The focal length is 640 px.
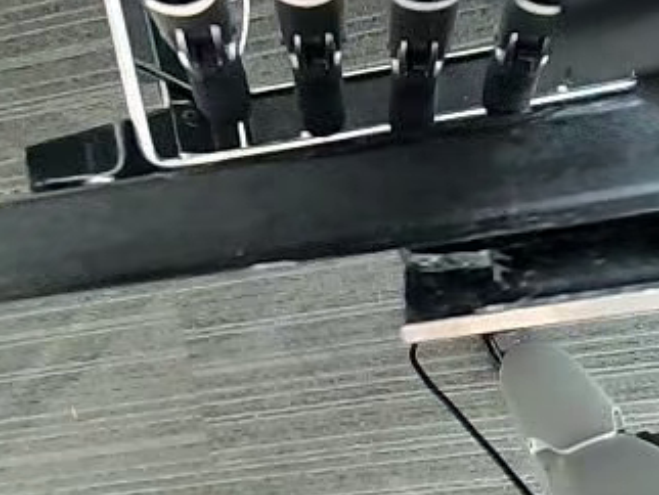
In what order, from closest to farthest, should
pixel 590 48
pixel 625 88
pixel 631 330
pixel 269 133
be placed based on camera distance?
pixel 590 48, pixel 625 88, pixel 269 133, pixel 631 330

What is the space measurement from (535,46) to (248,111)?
0.07 meters

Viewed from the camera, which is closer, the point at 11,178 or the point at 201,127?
the point at 201,127

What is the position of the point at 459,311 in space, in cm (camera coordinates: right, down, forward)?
(3.0, 1.5, 14.4)

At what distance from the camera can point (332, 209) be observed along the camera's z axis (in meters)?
0.14

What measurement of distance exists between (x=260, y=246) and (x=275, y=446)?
678mm

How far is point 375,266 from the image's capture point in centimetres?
72.8

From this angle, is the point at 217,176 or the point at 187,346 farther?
the point at 187,346

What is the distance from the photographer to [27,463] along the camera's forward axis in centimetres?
84.8

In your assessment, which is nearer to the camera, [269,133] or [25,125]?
[269,133]

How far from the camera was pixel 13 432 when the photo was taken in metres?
0.85

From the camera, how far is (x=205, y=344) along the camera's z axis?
0.78 meters

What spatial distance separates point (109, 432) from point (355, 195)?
77.1 cm

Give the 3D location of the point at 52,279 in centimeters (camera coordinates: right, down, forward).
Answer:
(-6.4, 0.8, 15.9)

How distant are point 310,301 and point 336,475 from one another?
0.22 metres

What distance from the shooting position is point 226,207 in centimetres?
14.6

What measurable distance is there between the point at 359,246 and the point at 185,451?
0.73 meters

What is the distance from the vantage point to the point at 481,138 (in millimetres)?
134

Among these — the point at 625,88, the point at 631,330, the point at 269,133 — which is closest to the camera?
the point at 625,88

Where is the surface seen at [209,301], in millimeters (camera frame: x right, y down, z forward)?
(-139, 64, 773)

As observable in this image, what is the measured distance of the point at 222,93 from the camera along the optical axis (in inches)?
5.53

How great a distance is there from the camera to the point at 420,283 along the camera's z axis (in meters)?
0.15

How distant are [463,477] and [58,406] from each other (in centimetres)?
50.5
